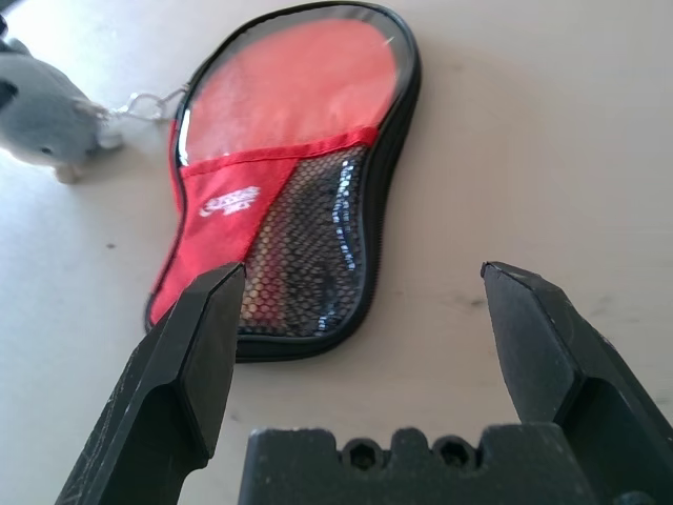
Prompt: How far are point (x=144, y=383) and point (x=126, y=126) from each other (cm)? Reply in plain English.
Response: They're about 36.1 centimetres apart.

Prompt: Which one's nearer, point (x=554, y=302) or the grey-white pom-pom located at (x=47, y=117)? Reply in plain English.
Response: Looks like point (x=554, y=302).

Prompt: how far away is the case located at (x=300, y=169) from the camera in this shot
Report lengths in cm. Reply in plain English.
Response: The case located at (x=300, y=169) sits about 25.5 centimetres away.

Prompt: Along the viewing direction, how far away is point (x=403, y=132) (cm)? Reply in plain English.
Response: Somewhere near 25.8 centimetres.

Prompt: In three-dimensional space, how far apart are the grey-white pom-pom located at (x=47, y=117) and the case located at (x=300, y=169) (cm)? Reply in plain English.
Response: Approximately 20.2 centimetres.

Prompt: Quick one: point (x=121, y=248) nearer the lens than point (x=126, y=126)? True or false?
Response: True.

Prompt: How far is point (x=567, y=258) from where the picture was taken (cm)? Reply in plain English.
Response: 19.4 centimetres.

